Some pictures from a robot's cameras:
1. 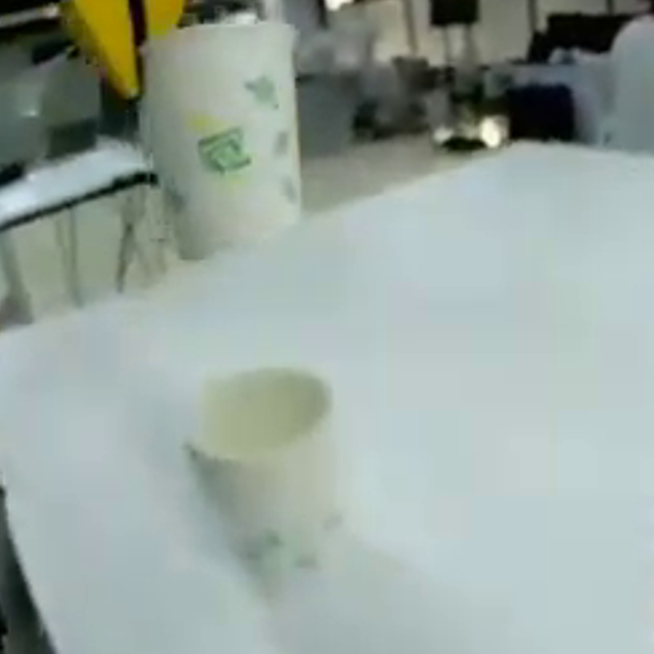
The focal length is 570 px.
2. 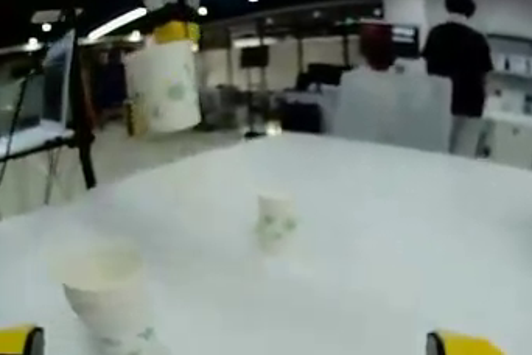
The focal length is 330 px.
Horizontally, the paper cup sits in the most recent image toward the left.
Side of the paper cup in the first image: left.
